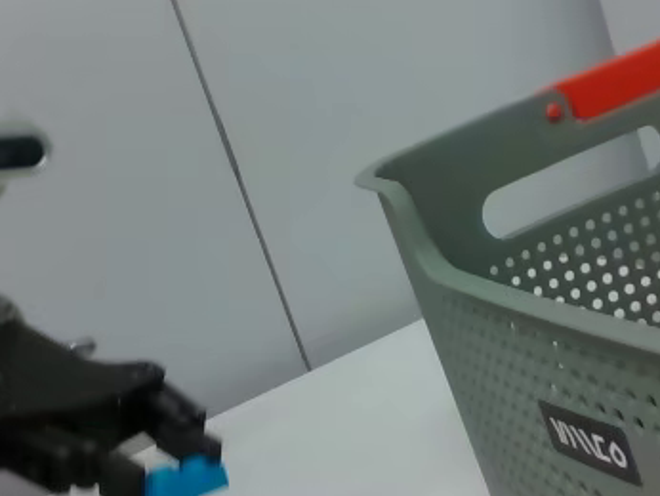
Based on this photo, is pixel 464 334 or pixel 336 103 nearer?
pixel 464 334

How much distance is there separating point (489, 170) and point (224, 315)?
0.39 meters

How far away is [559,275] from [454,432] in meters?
0.15

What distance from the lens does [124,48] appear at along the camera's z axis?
87.0 centimetres

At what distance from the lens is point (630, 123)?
24.26 inches

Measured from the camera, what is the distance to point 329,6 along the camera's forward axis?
91.4 centimetres

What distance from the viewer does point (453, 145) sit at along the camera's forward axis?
0.58 m

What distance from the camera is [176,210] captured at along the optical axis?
90.4cm

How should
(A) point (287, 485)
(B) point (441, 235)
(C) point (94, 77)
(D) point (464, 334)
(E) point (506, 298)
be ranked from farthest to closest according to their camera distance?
(C) point (94, 77) → (A) point (287, 485) → (B) point (441, 235) → (D) point (464, 334) → (E) point (506, 298)

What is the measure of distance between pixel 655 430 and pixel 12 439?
272 millimetres

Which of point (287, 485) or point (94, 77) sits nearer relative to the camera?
point (287, 485)

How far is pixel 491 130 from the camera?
0.59m

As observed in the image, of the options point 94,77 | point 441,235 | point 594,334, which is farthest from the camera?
point 94,77

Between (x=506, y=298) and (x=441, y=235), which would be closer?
(x=506, y=298)

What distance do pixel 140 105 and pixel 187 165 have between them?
0.06 meters

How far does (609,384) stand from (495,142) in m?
0.23

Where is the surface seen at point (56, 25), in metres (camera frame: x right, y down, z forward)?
(-0.204, -0.165, 0.852)

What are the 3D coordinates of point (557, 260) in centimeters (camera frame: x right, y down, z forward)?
(12.1, 0.6, 61.6)

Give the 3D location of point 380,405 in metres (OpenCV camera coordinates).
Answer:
(0.035, 0.109, 0.802)

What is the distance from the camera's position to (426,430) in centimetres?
73.6

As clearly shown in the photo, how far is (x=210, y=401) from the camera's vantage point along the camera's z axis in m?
0.94

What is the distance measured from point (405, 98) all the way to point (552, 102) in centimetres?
35.1

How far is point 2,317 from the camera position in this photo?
1.850ft
